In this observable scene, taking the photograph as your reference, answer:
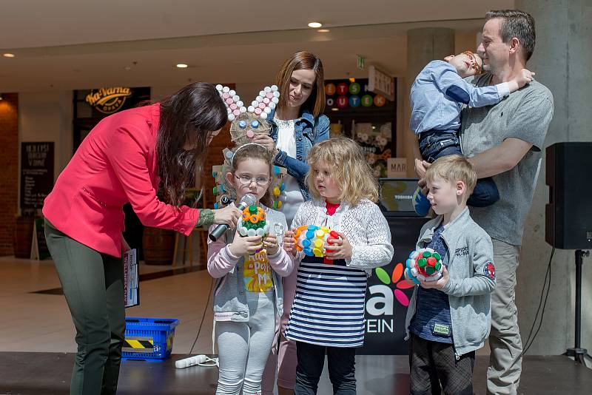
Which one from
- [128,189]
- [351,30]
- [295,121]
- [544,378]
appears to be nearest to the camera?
[128,189]

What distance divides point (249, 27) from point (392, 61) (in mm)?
2236

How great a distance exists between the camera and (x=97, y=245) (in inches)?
92.1

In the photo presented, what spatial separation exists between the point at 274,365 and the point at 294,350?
15 centimetres

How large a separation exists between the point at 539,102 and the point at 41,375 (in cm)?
271

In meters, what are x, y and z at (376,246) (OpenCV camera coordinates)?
(0.29, 0.17, 2.36)

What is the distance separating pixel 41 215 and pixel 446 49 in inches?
308

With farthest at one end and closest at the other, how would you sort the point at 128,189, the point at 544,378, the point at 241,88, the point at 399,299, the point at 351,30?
the point at 241,88 > the point at 351,30 > the point at 399,299 > the point at 544,378 > the point at 128,189

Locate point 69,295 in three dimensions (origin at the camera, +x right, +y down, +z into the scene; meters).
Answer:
(-0.78, 0.34, 2.30)

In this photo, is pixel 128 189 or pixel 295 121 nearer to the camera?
pixel 128 189

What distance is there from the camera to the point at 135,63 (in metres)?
8.88

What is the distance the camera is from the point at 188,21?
7.01 metres

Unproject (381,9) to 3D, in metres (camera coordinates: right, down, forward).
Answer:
(0.84, -1.84, 6.52)

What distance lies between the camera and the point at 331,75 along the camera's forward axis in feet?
31.8

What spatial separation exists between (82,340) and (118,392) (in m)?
0.94

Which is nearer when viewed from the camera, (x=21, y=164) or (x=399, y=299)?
(x=399, y=299)

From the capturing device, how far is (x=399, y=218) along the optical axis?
402 centimetres

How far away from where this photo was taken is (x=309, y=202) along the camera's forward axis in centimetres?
252

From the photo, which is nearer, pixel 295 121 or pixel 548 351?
pixel 295 121

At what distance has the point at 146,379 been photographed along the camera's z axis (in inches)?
133

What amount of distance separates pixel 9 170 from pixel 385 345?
10.1 m

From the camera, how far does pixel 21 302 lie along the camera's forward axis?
22.8 ft

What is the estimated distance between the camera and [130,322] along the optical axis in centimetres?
385
